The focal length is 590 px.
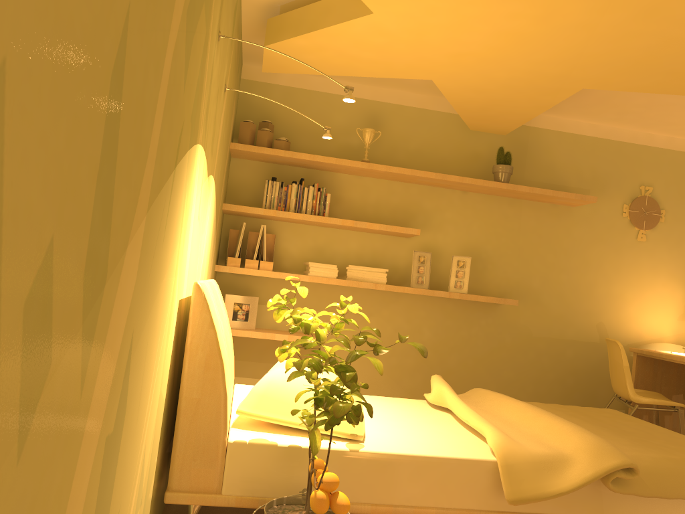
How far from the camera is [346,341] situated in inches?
59.1

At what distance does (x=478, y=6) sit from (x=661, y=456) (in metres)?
1.92

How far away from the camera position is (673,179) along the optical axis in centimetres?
469

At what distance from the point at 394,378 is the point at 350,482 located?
2.30 meters

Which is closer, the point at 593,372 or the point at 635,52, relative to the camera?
the point at 635,52

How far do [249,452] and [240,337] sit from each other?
2.19 metres

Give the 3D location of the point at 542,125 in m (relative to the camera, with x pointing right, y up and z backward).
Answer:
(1.53, 1.00, -4.52)

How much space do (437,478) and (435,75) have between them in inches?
85.8

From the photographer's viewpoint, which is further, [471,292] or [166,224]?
[471,292]

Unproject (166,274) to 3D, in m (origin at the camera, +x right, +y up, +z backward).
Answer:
(-0.46, -0.04, -1.55)

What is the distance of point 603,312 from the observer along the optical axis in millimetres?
4560

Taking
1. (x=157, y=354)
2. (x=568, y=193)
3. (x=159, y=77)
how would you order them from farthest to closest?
1. (x=568, y=193)
2. (x=157, y=354)
3. (x=159, y=77)

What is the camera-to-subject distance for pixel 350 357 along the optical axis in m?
1.48

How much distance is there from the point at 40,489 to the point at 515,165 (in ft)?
13.9

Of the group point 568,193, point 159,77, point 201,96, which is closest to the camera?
point 159,77

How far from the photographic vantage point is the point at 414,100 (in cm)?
437

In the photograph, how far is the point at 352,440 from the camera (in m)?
2.14

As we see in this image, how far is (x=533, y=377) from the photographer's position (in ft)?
14.6

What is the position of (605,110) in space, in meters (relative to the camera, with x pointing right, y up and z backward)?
(1.89, 1.05, -4.26)

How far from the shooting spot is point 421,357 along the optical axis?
4.32 meters

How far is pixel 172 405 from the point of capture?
2155mm

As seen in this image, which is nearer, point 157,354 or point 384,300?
point 157,354

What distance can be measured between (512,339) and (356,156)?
1.79 meters
